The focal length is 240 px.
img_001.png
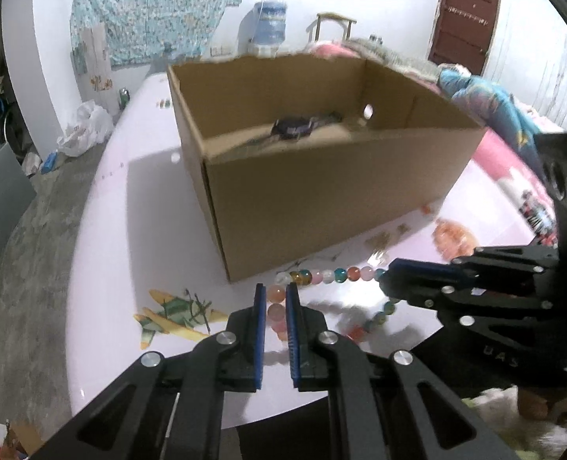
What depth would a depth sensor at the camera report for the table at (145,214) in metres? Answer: 0.210 metres.
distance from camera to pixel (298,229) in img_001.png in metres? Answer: 0.159 metres.
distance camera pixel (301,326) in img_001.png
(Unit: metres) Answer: 0.085 metres.
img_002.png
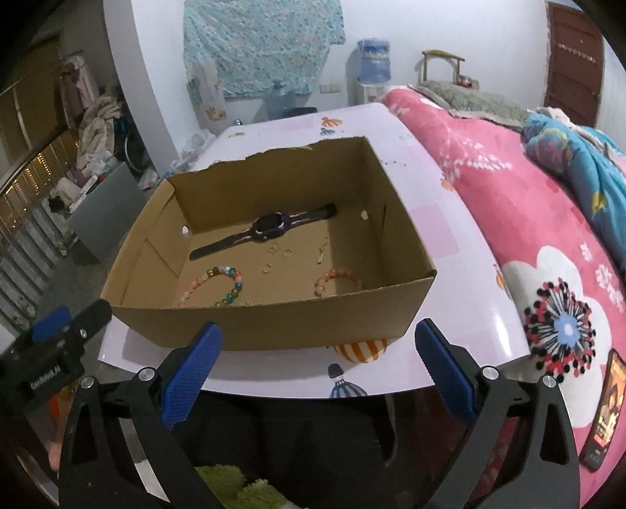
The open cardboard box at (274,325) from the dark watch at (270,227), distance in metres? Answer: 0.180 metres.
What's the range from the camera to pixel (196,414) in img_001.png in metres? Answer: 0.043 metres.
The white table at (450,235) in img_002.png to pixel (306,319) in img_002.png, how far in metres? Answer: 0.225 metres.
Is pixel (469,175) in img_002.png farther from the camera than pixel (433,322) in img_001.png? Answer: Yes.
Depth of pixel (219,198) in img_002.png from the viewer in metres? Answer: 0.326 metres.
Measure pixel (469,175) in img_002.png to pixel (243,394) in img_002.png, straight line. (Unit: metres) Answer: 0.451 metres.
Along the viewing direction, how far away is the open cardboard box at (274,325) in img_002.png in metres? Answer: 0.176 metres.
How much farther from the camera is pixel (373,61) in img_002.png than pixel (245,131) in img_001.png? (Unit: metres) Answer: 0.979 metres.
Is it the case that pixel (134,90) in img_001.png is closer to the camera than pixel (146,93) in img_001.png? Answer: No.
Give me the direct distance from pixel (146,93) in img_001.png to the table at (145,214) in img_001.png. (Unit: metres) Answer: 0.407 metres.
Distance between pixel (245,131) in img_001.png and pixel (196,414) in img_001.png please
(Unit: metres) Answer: 0.321 metres.
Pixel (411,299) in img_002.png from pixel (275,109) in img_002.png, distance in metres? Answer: 1.978 metres.
